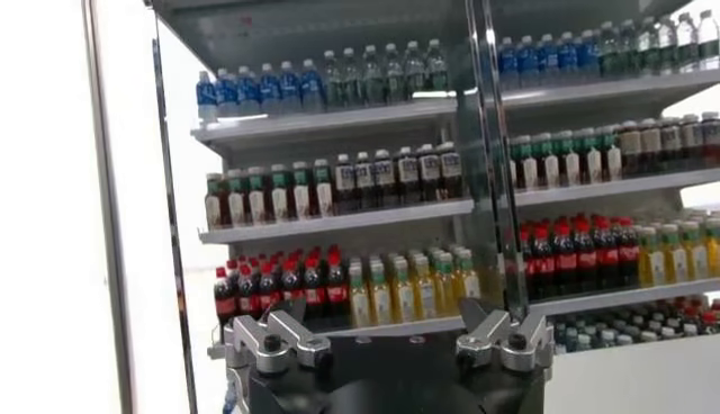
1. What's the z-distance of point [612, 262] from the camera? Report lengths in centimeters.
120.5cm.
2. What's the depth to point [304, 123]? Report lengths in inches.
48.8in.
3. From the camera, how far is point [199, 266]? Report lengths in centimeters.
167.9cm.
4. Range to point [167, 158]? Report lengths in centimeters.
109.1cm.
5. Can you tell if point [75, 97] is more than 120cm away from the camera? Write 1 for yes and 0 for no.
1
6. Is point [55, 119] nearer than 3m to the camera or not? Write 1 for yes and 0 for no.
1
